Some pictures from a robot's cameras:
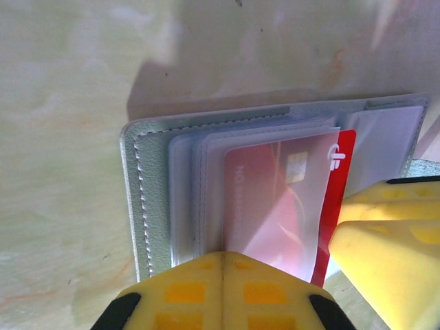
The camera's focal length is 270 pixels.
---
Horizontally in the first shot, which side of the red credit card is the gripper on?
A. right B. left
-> B
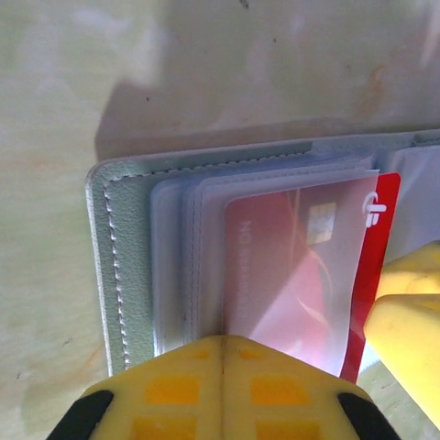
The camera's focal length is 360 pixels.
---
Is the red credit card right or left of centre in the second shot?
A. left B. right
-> B
